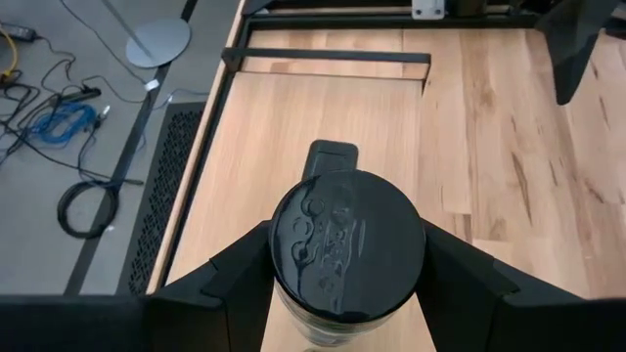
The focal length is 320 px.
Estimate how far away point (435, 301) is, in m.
0.085
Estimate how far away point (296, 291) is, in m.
0.082
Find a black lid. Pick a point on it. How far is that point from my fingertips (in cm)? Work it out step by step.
Where the fingertips would meet: pixel (345, 234), depth ≈ 11.0 cm
Black lid: pixel (348, 241), depth ≈ 8.7 cm
Ahead = object depth - fingertip depth = 8.7 - 11.0 = -2.3 cm
Right of the fingertips ≈ -0.1 cm
Down from the fingertips ≈ -0.2 cm
Distance = √(ahead² + right² + down²) = √((-2.3)² + (-0.1)² + (-0.2)²) = 2.3 cm
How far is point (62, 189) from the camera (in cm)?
154.8
